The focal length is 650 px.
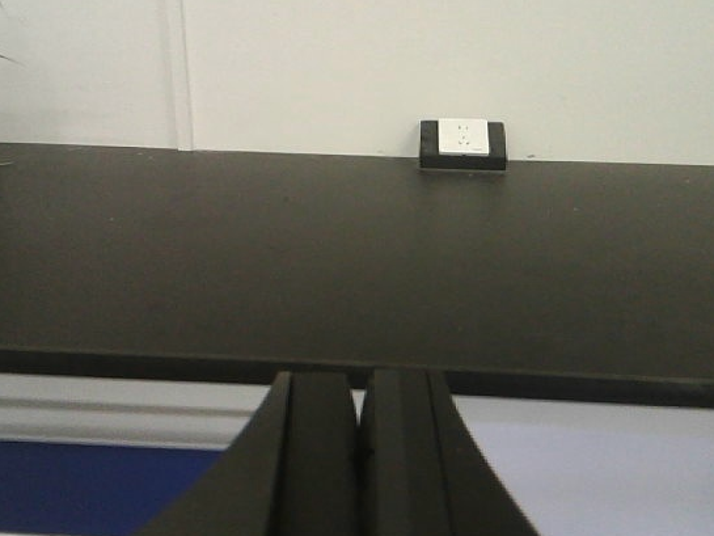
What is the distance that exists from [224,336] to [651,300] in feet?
1.30

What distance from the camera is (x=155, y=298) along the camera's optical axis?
1.976 ft

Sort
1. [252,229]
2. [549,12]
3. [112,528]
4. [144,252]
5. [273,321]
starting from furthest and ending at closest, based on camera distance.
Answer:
[549,12] > [252,229] > [144,252] > [112,528] > [273,321]

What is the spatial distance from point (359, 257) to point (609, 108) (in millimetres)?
650

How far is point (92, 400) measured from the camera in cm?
55.8

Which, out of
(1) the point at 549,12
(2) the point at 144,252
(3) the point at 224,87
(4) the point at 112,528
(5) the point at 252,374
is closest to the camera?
(5) the point at 252,374

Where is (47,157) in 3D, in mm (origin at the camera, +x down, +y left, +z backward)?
(-183, 514, -1084)

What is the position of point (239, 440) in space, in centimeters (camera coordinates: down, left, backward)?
(2.6, 1.8, -9.8)

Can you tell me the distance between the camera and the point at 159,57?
1.12 metres

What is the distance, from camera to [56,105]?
116.8 cm

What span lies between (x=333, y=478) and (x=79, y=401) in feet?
1.73

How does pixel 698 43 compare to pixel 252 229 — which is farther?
pixel 698 43

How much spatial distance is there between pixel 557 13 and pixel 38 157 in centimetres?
88.8

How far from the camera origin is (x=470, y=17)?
1.07 m

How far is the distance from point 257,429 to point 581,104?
1129 mm

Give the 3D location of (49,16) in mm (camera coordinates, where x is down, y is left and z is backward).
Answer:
(-430, 525, -1107)

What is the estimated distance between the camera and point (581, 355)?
520 mm

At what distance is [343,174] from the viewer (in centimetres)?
103.2

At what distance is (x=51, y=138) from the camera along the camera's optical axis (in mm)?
1192

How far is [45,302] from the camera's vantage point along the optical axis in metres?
0.59

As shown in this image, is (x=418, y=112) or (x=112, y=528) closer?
(x=112, y=528)

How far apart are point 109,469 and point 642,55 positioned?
1001 mm
